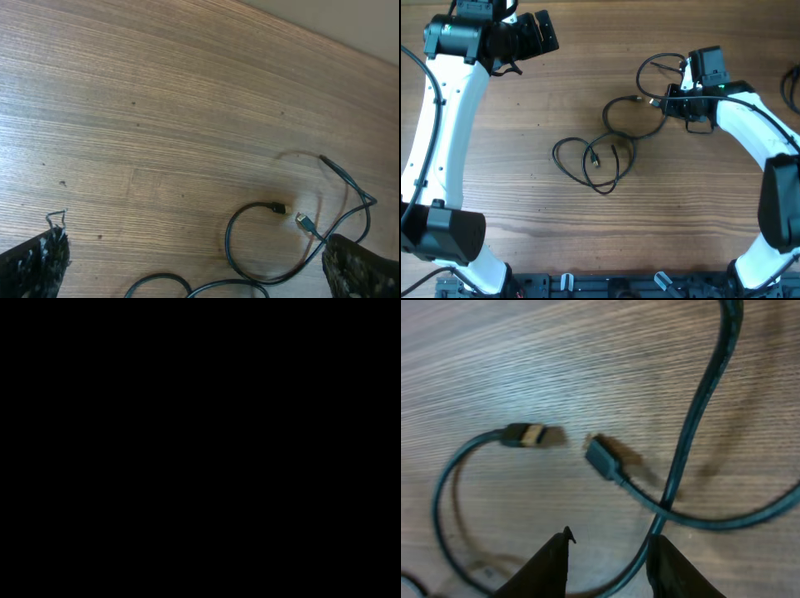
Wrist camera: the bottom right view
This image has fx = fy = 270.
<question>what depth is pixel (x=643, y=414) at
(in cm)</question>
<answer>14.0</answer>
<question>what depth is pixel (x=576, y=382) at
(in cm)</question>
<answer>15.4</answer>
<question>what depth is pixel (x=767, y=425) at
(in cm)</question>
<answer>11.7</answer>
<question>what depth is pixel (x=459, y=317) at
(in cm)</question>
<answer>18.7</answer>
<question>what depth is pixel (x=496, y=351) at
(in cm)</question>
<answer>17.6</answer>
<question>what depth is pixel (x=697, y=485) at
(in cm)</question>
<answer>13.2</answer>
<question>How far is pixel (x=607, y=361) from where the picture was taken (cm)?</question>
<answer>14.6</answer>
